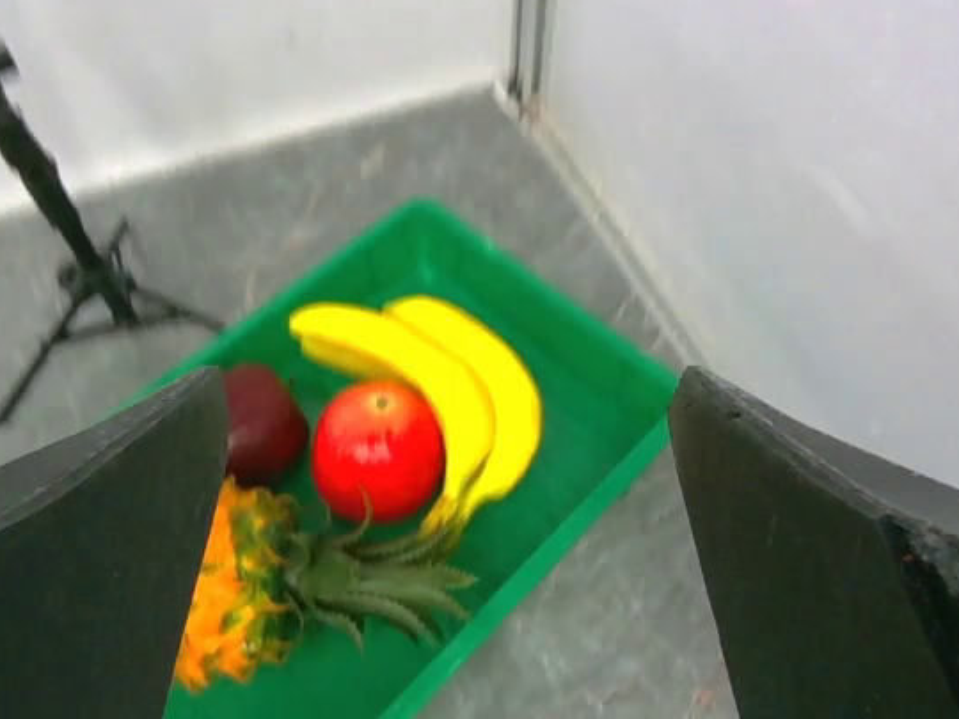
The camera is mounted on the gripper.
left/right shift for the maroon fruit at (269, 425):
10.7 cm to the left
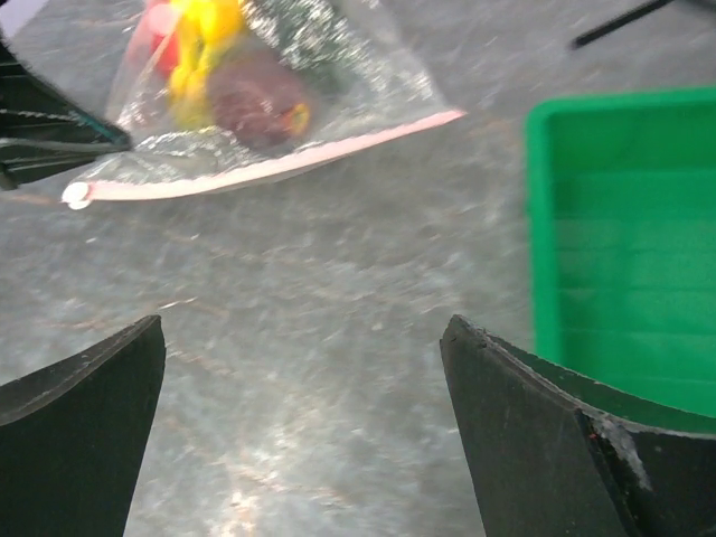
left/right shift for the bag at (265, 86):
3.0 cm to the left
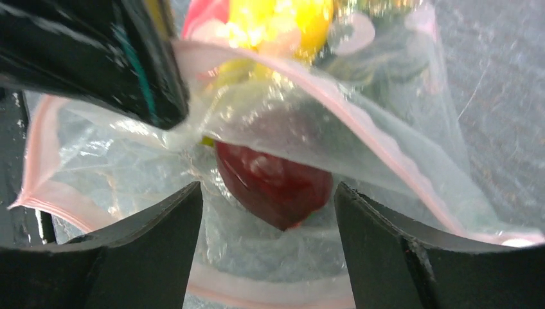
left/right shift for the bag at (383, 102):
10.6 cm to the right
